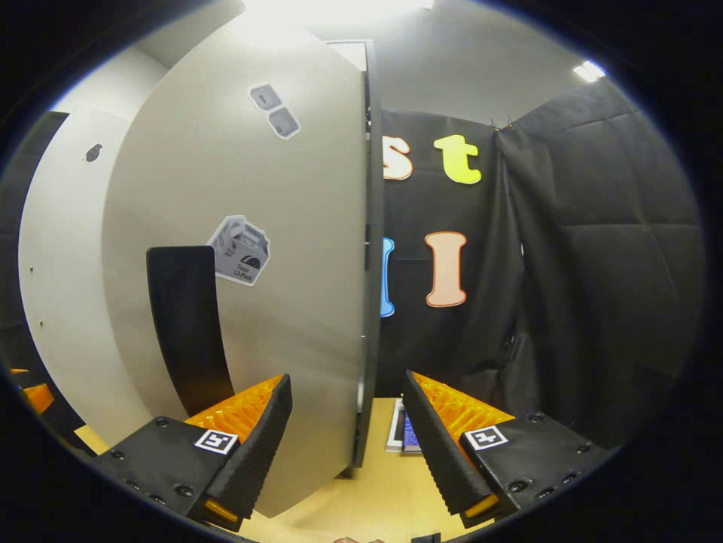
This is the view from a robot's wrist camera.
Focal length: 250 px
**Question:** What's the depth to the point at (498, 140)? Answer in inches.
**Answer:** 31.8

**Question:** Say which is more distant from the camera: the point at (440, 195) or the point at (374, 418).
**Answer:** point at (440, 195)

**Question:** The point at (440, 195) and the point at (498, 140): distance? Answer in inches.
**Answer:** 19.6

**Question:** Depth of the point at (540, 327) from the viewer? Answer in inches.
**Answer:** 25.6

**Question:** Tell me the distance from the camera to the point at (399, 339). Answer in inches.
**Answer:** 31.0

**Question:** Is the gap between the camera and the point at (432, 286) smaller than 60 inches?
**Answer:** yes

